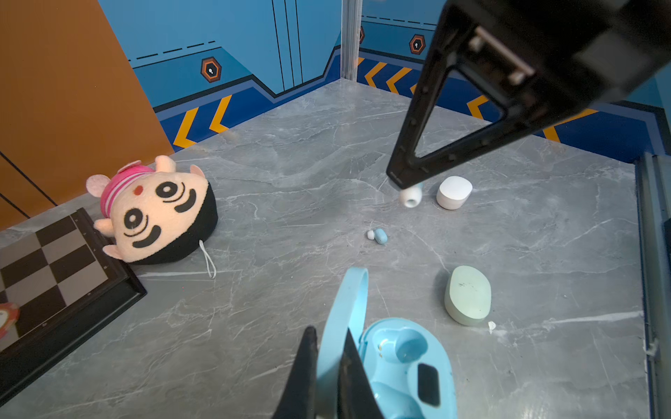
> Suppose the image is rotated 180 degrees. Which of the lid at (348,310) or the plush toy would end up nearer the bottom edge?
the plush toy
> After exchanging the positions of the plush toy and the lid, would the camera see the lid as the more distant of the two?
yes
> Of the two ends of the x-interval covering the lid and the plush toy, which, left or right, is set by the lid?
right
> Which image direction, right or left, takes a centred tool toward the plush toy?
left
